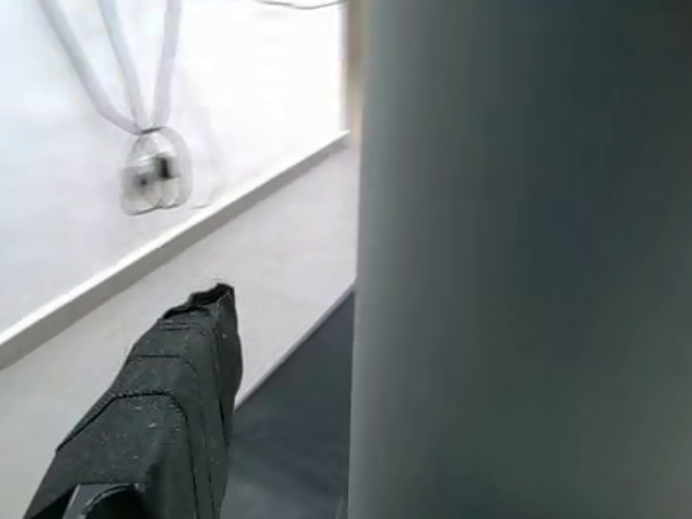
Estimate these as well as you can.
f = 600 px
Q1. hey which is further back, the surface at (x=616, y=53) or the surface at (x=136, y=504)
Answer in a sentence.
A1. The surface at (x=136, y=504) is the more distant one.

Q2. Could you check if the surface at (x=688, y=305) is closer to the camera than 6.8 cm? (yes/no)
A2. Yes.

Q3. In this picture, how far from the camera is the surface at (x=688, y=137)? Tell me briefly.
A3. Approximately 3.7 cm.

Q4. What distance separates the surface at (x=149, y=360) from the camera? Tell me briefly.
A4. 7.7 cm from the camera.

